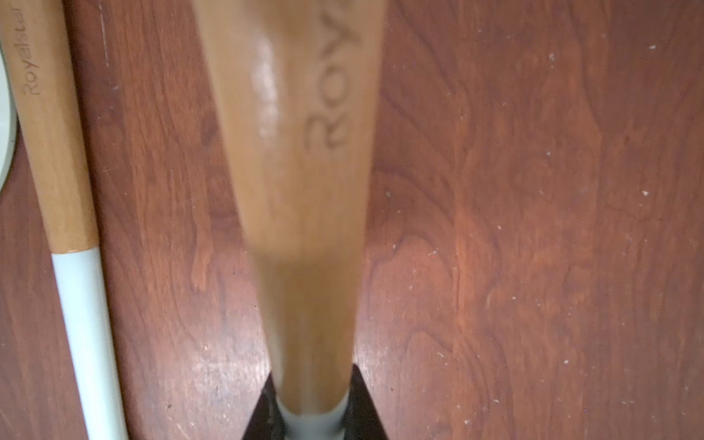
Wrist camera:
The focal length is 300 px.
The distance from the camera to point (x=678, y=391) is 17.9 centimetres.
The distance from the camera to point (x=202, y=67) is 12.2 centimetres.
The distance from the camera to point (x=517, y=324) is 16.0 centimetres.
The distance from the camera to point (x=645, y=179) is 15.8 centimetres.
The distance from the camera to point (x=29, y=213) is 12.0 centimetres.
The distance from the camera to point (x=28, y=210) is 12.0 centimetres.
